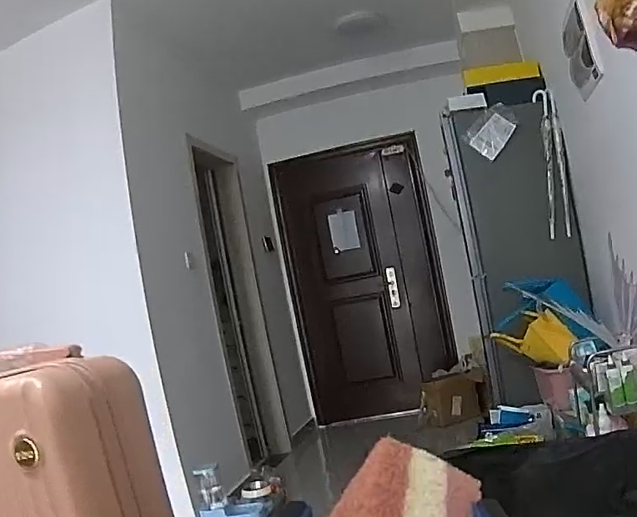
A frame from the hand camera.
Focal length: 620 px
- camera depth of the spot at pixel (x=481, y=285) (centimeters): 289.3
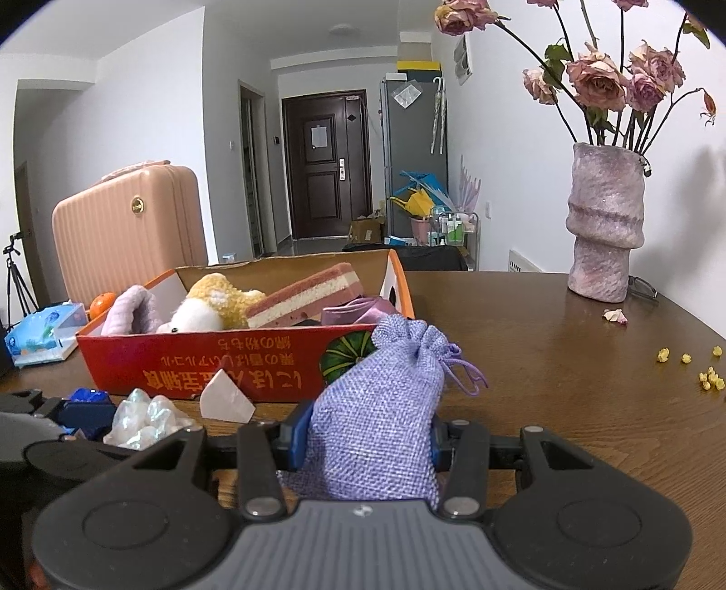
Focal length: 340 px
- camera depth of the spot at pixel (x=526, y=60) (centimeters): 85.5
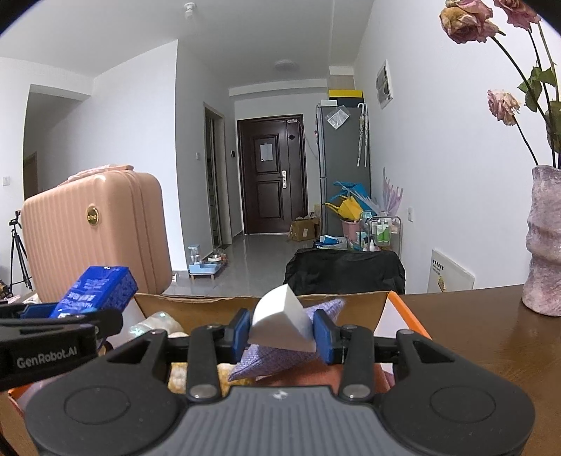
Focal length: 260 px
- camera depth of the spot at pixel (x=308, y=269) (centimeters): 111.0
